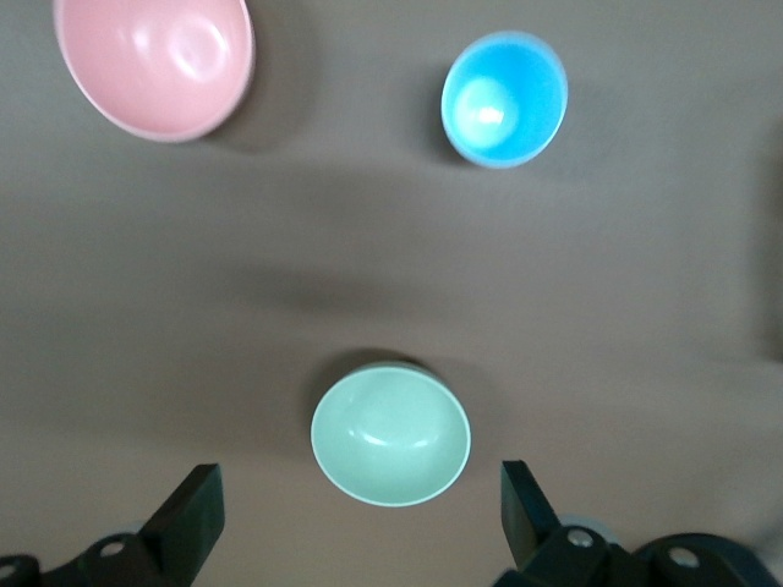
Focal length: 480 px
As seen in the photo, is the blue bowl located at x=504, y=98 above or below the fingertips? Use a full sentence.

In the photo, the blue bowl located at x=504, y=98 is above the fingertips.

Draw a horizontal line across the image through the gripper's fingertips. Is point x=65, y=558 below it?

Yes.

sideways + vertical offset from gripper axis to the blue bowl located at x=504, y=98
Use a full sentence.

Centering the claw on the blue bowl located at x=504, y=98 means moving it 9.5 centimeters to the right and 18.4 centimeters up.

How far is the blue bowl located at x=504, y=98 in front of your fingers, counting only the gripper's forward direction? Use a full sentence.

Along the gripper's pointing direction, the blue bowl located at x=504, y=98 lies ahead of the fingertips by 21.1 centimeters.

